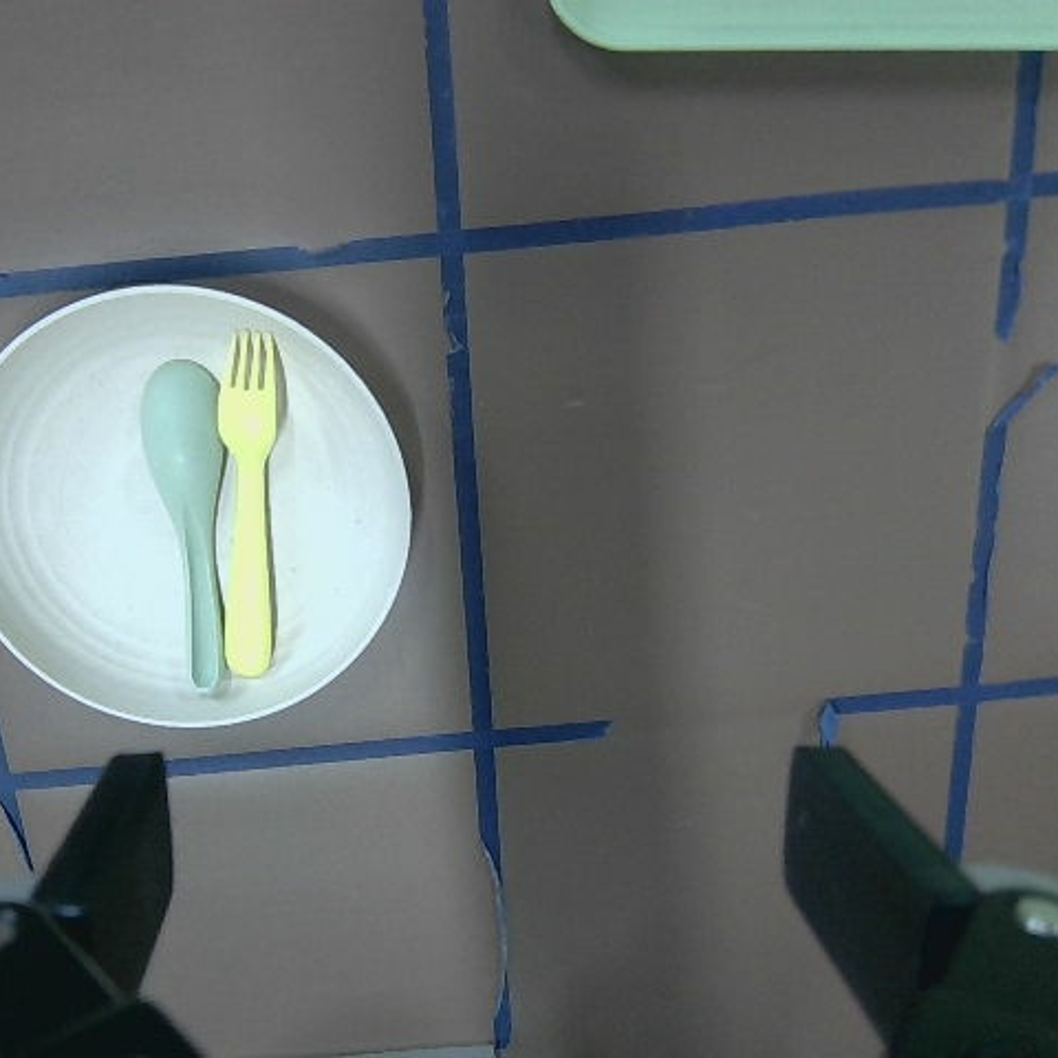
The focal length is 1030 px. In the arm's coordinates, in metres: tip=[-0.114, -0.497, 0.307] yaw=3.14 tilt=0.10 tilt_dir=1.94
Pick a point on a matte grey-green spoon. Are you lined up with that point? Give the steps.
Matte grey-green spoon: at (186, 450)
Going straight down, the gripper lands at: (418, 410)
Gap right in the picture ~ -0.100 m
Gap up in the picture ~ -0.011 m
Picture right, in the arm's axes = (cos(yaw), sin(yaw)) = (cos(3.14), sin(3.14)) = (-1.000, 0.002)
Picture up, in the arm's axes = (-sin(yaw), cos(yaw)) = (-0.002, -1.000)
Move = gap right * picture right + gap up * picture up = -0.100 * (-1.000, 0.002) + (-0.011) * (-0.002, -1.000) = (0.100, 0.011) m
Target = tip + move = (-0.114, -0.497) + (0.100, 0.011) = (-0.014, -0.486) m
Distance to move = sqrt(0.100**2 + 0.011**2) = 0.101 m
Lined up (within 0.02 m)? 0.101 >= 0.02, so no
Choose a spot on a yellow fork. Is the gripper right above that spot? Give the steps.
Yellow fork: at (247, 395)
Going straight down, the gripper lands at: (418, 410)
Gap right in the picture ~ -0.072 m
Gap up in the picture ~ 0.012 m
Picture right, in the arm's axes = (cos(yaw), sin(yaw)) = (cos(3.14), sin(3.14)) = (-1.000, 0.002)
Picture up, in the arm's axes = (-sin(yaw), cos(yaw)) = (-0.002, -1.000)
Move = gap right * picture right + gap up * picture up = -0.072 * (-1.000, 0.002) + 0.012 * (-0.002, -1.000) = (0.072, -0.012) m
Target = tip + move = (-0.114, -0.497) + (0.072, -0.012) = (-0.042, -0.509) m
Distance to move = sqrt(0.072**2 + (-0.012)**2) = 0.073 m
Lined up (within 0.02 m)? 0.073 >= 0.02, so no
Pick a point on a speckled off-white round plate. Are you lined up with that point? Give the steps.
Speckled off-white round plate: at (58, 519)
Going straight down, the gripper lands at: (418, 410)
Gap right in the picture ~ -0.163 m
Gap up in the picture ~ -0.044 m
Picture right, in the arm's axes = (cos(yaw), sin(yaw)) = (cos(3.14), sin(3.14)) = (-1.000, 0.002)
Picture up, in the arm's axes = (-sin(yaw), cos(yaw)) = (-0.002, -1.000)
Move = gap right * picture right + gap up * picture up = -0.163 * (-1.000, 0.002) + (-0.044) * (-0.002, -1.000) = (0.163, 0.044) m
Target = tip + move = (-0.114, -0.497) + (0.163, 0.044) = (0.049, -0.453) m
Distance to move = sqrt(0.163**2 + 0.044**2) = 0.169 m
Lined up (within 0.02 m)? 0.169 >= 0.02, so no
